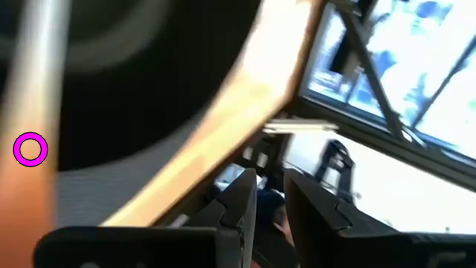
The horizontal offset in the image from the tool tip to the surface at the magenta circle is 4 inches left.
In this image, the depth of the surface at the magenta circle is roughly 4 inches.
